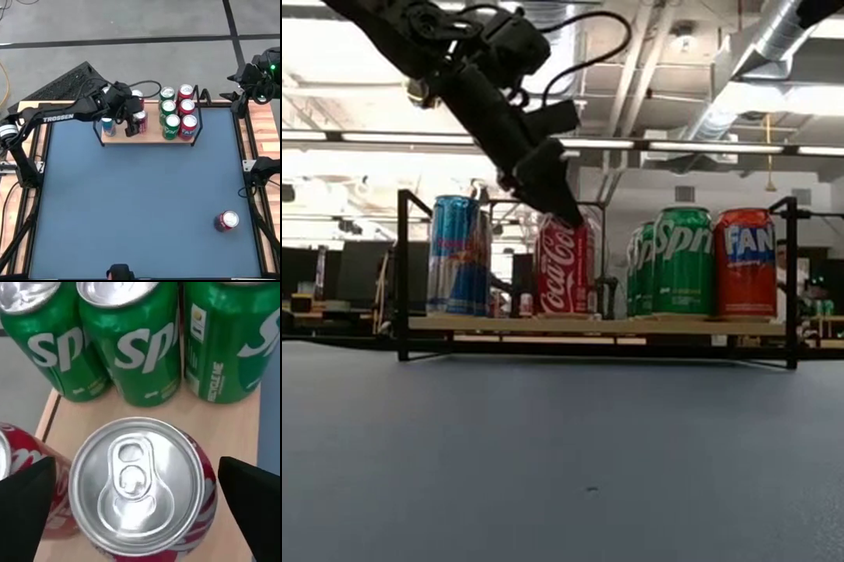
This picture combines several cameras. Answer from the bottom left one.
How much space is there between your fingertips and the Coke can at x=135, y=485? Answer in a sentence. The distance from the fingertips to the Coke can at x=135, y=485 is 1.9 cm.
